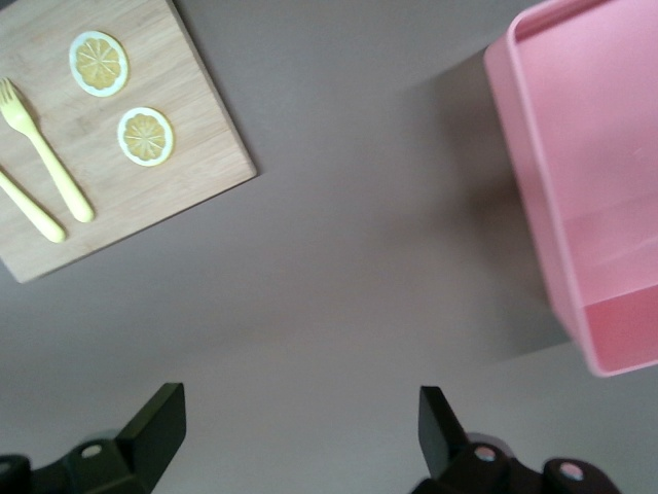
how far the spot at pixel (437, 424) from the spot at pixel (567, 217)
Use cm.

About 37.8cm, straight-line.

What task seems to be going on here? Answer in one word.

Tidying

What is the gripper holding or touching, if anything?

Nothing, it's open and empty

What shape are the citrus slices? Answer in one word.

Round

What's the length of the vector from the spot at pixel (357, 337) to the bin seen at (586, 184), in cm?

Approximately 29.9cm.

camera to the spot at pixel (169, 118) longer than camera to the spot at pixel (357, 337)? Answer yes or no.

No.

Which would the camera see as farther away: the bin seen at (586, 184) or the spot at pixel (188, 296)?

The farther one is the spot at pixel (188, 296).

